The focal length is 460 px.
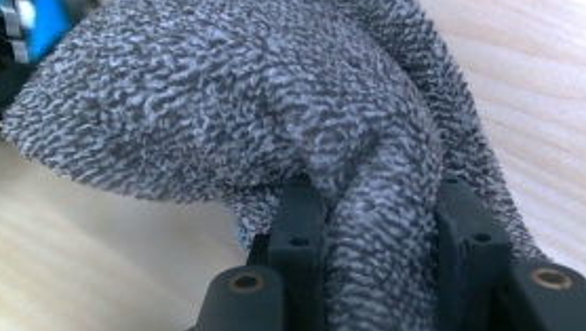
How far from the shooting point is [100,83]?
88 millimetres

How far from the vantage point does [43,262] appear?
0.149m

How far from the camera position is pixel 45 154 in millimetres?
89

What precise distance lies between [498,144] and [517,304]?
95 mm

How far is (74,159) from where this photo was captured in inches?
3.50

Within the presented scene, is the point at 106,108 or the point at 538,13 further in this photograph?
the point at 538,13

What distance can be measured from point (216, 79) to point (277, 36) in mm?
15

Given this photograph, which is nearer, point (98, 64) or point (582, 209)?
point (98, 64)

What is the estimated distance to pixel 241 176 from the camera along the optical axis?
0.093 m

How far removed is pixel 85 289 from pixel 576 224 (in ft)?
0.500

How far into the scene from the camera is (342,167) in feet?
0.278

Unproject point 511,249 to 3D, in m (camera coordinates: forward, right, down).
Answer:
(0.069, 0.034, 0.013)

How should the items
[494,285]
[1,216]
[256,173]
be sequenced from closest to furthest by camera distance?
[494,285] → [256,173] → [1,216]

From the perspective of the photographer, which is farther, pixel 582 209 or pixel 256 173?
pixel 582 209

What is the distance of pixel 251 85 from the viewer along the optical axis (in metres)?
0.087

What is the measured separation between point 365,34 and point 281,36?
2.0cm

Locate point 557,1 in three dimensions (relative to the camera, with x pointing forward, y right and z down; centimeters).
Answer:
(16.2, 9.7, -6.1)

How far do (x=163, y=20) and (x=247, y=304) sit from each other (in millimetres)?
58

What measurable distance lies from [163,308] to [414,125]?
0.095 m

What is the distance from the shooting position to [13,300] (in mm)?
145

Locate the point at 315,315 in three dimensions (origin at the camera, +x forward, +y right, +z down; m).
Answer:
(0.071, 0.004, 0.024)

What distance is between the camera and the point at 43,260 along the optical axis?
149 mm

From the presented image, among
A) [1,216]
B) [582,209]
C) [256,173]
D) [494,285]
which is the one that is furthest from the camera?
[1,216]
